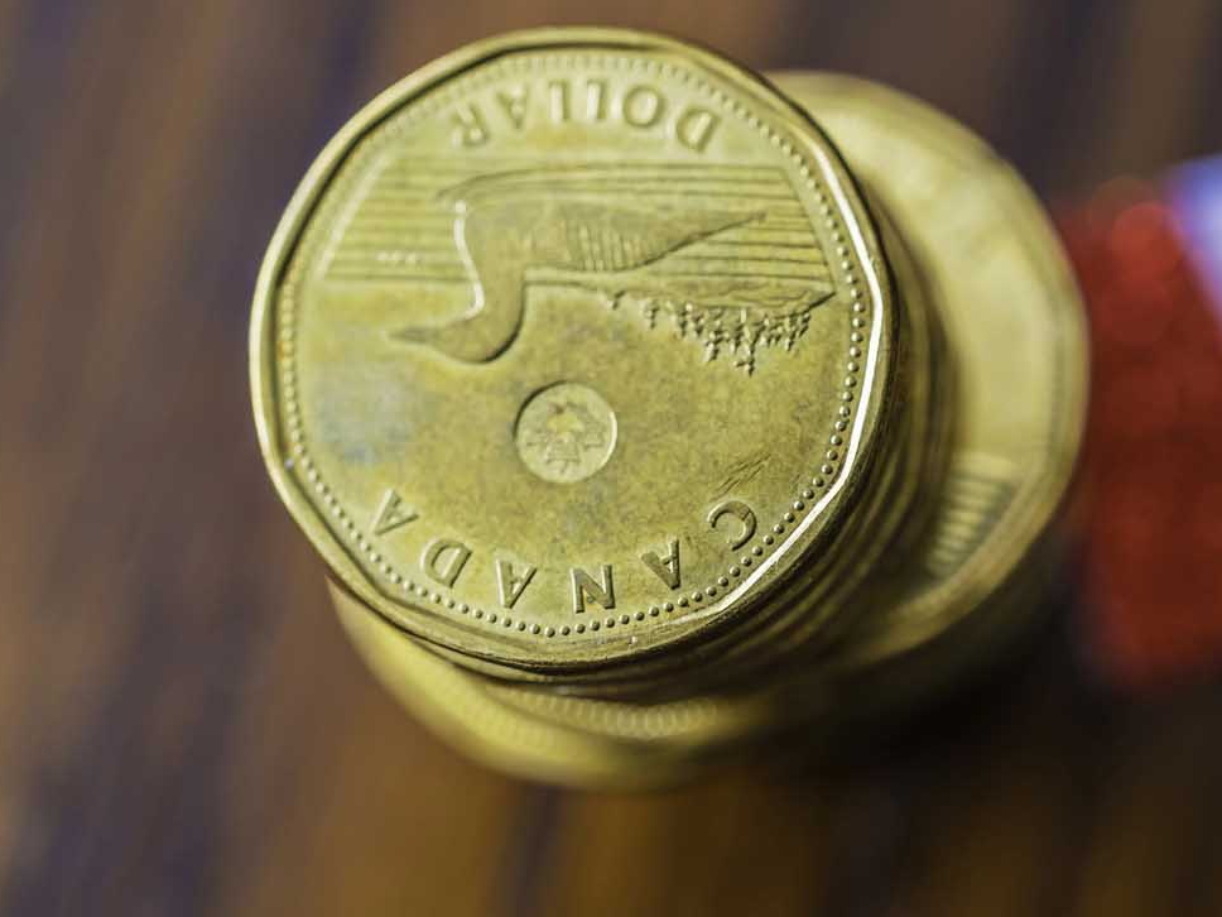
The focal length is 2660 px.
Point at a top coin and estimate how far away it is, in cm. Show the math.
Position in the image: (572, 345)
Opposite edges: (341, 576), (808, 121)
Span in the image = √((808 - 341)² + (576 - 121)²) = 652 px
True span ≈ 2.6 cm
Depth = focal length × true span / span in the image = 2660 × 2.6 / 652 = 10.6 cm
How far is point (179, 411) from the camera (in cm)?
14.3
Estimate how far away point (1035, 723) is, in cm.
14.3
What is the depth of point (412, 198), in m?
0.11
